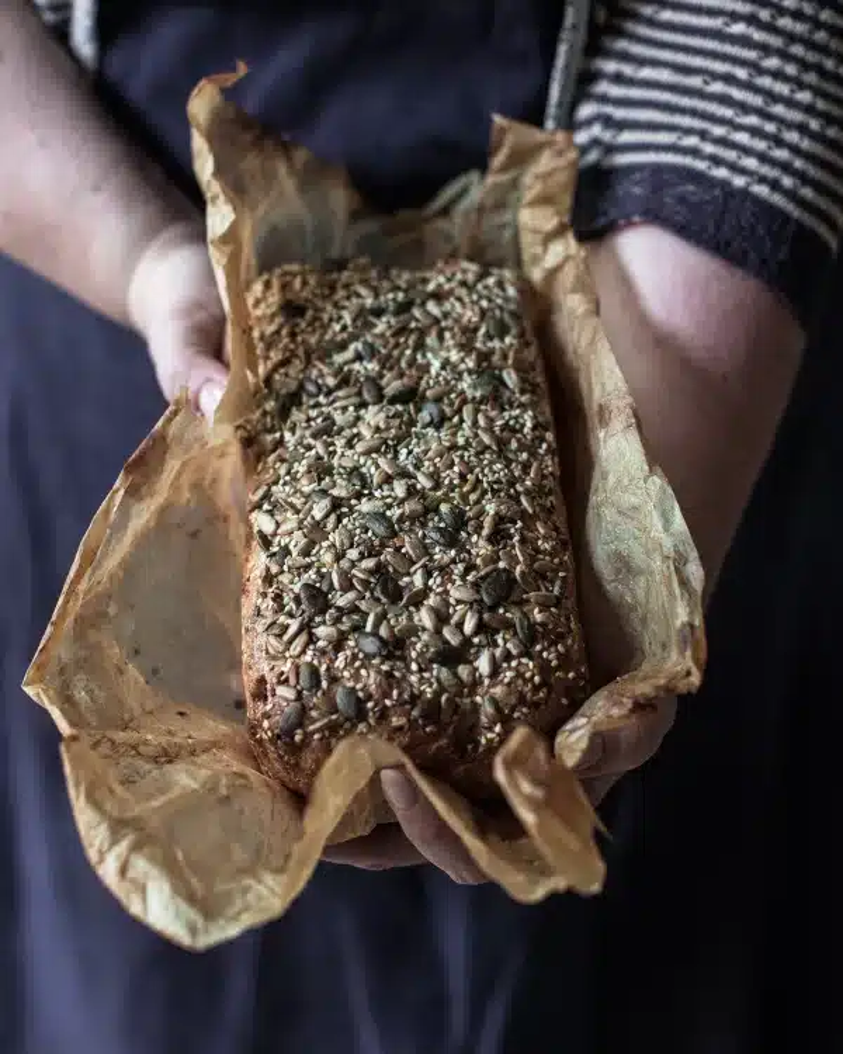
From the viewpoint of this photo, the parchment paper at <193, 533> is 68 cm away.
From where the picture was taken, the seeded bread loaf at <403, 523> is about 63 cm away.
The spot at <273, 464> appears at a camera distance of 66 cm.
The segment joining the seeded bread loaf at <403, 523> and the parchment paper at <193, 533> has a length of 10 cm.
The depth of the spot at <381, 364> is 68 cm.
The depth of the spot at <580, 457> is 69 cm.
